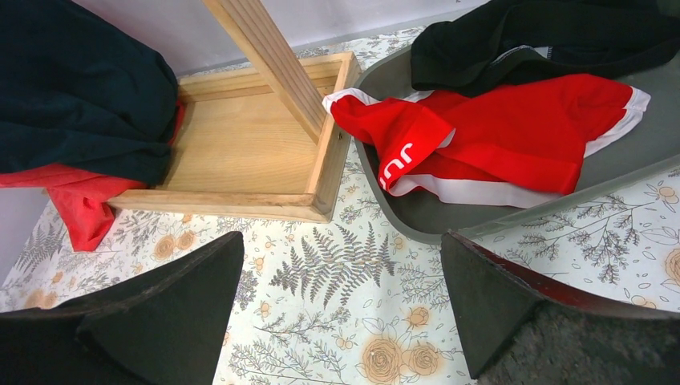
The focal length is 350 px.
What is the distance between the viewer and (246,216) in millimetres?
488

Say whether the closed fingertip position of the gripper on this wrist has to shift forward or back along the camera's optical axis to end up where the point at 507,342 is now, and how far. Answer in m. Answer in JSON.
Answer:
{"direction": "back", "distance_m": 0.061}

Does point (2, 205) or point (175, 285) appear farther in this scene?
point (2, 205)

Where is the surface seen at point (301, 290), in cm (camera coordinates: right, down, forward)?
(-4.9, 11.1, 41.1)

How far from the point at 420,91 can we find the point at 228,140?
316mm

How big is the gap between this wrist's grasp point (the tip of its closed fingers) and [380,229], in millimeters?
262

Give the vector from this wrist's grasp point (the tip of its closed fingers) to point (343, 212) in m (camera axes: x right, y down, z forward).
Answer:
(0.001, 0.002, 0.286)

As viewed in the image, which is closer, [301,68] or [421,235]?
[421,235]

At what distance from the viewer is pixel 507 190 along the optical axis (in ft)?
1.181

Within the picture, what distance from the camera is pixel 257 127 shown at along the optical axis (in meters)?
0.557

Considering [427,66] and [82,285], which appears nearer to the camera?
[427,66]

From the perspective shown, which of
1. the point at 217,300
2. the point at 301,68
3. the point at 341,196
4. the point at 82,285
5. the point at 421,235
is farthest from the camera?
the point at 82,285

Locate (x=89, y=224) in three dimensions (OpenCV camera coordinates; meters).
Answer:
(-0.418, 0.046, 0.568)

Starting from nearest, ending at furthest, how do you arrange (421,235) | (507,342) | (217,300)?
1. (507,342)
2. (217,300)
3. (421,235)

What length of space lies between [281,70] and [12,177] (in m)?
0.389

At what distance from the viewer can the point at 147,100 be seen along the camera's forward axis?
557mm

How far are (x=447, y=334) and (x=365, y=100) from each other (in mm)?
277

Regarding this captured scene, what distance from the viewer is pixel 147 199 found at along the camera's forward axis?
51.4cm

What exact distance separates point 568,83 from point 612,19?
0.084 meters

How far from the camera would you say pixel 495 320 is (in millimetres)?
95

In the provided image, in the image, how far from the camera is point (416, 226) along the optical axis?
0.384 m

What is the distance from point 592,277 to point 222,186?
1.546ft

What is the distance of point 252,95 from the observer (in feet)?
1.956

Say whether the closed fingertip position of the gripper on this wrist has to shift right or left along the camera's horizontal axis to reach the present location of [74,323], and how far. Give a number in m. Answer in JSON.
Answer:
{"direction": "left", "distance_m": 0.043}

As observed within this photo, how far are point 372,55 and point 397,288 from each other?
1.178 ft

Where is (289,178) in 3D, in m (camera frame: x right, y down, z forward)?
(-0.074, -0.026, 0.486)

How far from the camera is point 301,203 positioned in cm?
39.8
